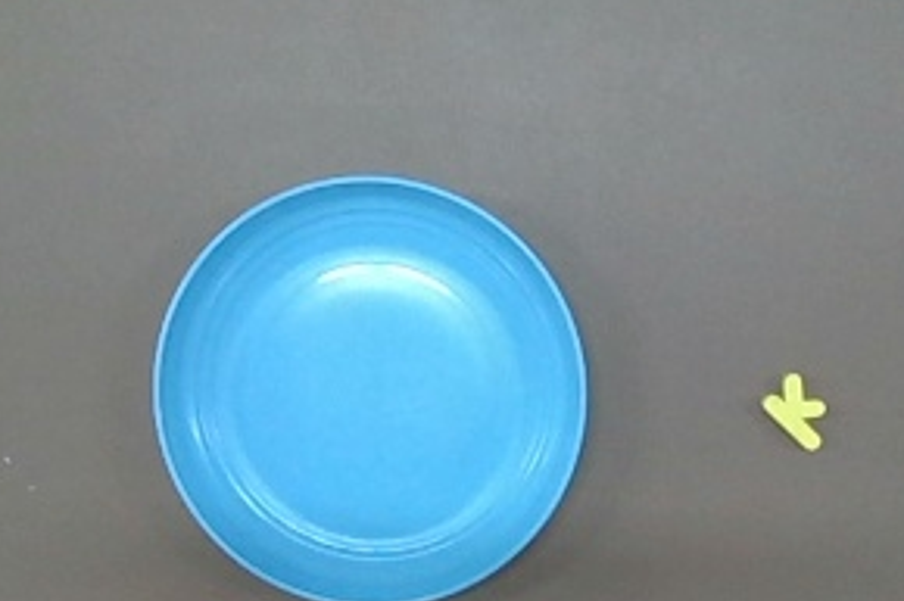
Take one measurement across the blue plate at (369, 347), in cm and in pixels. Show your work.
Physical size ~ 19.5 cm
Edges: (157, 392), (584, 392)
Size in the image = 584 - 157 = 427 px
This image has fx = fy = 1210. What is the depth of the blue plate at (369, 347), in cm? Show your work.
Depth = focal length * physical size / size in the image = 1210 * 19.5 / 427 = 55.3 cm
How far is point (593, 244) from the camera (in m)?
0.560
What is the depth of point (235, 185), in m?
0.565
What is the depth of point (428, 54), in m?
0.553
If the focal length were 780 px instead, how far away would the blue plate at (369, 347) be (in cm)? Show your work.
Depth = focal length * physical size / size in the image = 780 * 19.5 / 427 = 35.6 cm
